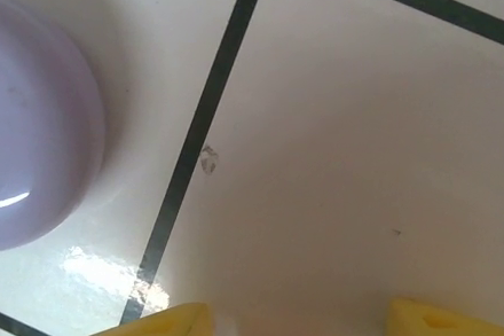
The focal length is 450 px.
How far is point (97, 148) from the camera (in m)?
0.088
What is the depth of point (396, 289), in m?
0.092
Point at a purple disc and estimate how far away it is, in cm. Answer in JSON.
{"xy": [15, 120], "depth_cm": 7.6}
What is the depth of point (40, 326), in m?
0.104
